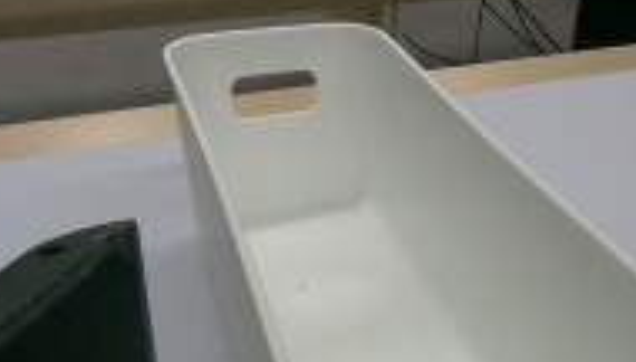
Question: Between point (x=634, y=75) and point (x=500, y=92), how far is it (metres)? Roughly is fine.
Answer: Best guess: 0.12m.

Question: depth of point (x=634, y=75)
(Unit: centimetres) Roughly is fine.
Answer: About 54cm from the camera.

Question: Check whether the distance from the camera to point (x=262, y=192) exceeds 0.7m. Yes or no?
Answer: no

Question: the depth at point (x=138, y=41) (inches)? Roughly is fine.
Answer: About 91in.

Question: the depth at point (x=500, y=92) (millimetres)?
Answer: I'd say 518mm.

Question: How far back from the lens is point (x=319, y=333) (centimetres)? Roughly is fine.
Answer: Roughly 30cm.

